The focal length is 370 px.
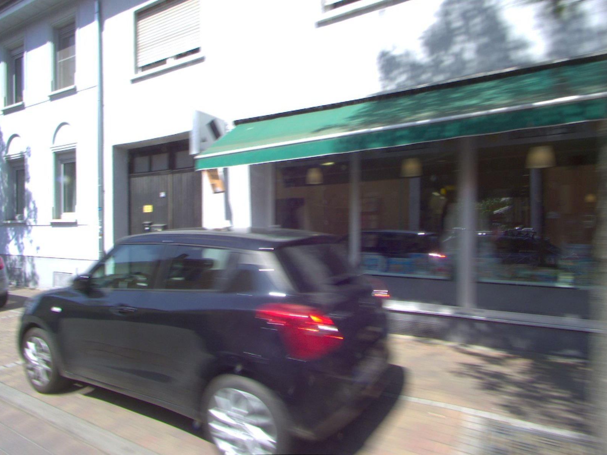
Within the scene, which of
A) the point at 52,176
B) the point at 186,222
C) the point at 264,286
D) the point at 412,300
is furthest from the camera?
the point at 52,176

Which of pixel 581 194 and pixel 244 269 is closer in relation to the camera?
pixel 244 269

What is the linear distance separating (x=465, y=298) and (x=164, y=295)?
379cm

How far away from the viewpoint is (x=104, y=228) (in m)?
8.57

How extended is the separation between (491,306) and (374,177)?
5831 millimetres

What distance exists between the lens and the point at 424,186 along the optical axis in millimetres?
11284

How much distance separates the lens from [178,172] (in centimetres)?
798

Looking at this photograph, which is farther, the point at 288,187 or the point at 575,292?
the point at 288,187

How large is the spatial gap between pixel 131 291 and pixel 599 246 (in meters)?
8.29

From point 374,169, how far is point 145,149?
566 cm

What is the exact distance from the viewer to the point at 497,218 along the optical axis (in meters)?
4.71

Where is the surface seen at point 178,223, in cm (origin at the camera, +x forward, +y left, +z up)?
(802, 270, 8)

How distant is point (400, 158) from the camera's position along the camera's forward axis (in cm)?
524

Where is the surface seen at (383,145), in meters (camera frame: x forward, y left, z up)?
(4.10, -0.87, 0.87)

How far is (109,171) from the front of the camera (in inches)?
334

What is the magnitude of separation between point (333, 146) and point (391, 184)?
5743 millimetres

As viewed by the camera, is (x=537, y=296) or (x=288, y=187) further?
(x=288, y=187)

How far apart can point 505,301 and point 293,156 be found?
3134 mm

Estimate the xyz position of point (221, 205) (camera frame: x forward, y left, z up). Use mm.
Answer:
(6814, 1510, 384)

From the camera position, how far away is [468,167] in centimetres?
482

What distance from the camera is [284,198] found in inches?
268

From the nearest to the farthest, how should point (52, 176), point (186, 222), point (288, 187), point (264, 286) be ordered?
1. point (264, 286)
2. point (288, 187)
3. point (186, 222)
4. point (52, 176)

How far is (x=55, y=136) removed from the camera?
377 inches
